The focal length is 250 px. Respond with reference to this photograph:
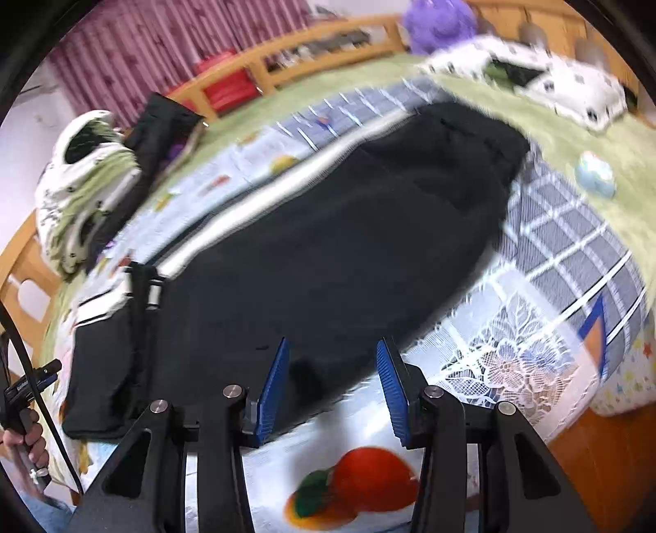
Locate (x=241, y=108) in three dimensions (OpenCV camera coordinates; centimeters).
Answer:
(-37.4, -70.2, 81.9)

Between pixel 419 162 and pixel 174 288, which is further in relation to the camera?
pixel 174 288

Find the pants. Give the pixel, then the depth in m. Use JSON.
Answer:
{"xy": [328, 230], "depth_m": 0.201}

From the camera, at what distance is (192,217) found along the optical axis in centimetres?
35.6

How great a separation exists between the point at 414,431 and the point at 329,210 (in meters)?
0.187

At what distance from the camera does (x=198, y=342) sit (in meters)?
0.183

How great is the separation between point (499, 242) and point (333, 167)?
0.178 meters

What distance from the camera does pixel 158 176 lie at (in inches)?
24.12

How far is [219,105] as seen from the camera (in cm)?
131.4

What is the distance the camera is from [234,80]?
139.0 cm

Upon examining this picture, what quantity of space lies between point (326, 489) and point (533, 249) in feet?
0.689

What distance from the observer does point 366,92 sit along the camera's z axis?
18.73 inches

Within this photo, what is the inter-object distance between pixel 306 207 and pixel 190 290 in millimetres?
141

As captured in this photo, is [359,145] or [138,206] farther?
[138,206]

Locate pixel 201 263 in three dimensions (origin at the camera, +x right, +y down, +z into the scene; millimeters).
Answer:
(-138, -17, 241)

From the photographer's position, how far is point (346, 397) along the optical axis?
132mm

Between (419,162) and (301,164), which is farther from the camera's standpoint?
(301,164)

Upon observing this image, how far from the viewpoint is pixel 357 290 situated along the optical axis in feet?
0.522
